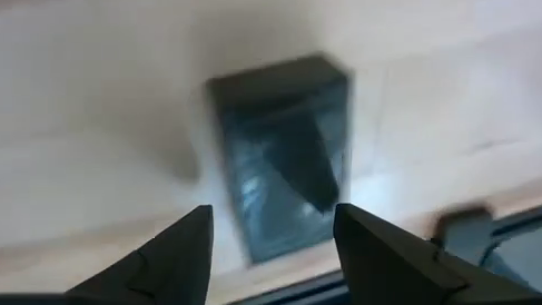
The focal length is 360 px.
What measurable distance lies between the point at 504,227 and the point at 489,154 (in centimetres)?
6.4

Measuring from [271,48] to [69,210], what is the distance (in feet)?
0.28

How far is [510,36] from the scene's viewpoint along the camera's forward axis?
0.448 feet

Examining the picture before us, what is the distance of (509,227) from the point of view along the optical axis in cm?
21.6

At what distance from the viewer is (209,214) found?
0.10m

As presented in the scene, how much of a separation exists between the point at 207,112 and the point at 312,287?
115 mm

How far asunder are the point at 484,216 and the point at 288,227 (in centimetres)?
14.2

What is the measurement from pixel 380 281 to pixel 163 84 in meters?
0.08

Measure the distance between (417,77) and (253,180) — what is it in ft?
0.25

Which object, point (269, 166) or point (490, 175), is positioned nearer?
point (269, 166)

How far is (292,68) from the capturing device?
106mm

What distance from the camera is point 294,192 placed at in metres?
0.10

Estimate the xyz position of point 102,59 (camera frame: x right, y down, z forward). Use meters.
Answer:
(-0.044, -0.025, 0.092)

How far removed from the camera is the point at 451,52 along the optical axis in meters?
0.13

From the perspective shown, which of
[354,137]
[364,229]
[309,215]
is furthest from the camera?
[354,137]

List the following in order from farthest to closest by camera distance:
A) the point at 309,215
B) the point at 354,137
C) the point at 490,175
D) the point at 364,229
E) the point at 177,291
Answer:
1. the point at 490,175
2. the point at 354,137
3. the point at 309,215
4. the point at 364,229
5. the point at 177,291

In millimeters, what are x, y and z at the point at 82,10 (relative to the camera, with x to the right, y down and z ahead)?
(-45, -34, 84)

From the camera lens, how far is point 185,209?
5.32 inches

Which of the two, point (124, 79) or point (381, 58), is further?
point (381, 58)

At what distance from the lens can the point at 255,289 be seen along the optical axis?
0.599ft

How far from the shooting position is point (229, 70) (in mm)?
107

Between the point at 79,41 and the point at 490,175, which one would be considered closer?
the point at 79,41

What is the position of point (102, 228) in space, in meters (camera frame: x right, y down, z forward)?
(-0.061, 0.028, 0.126)
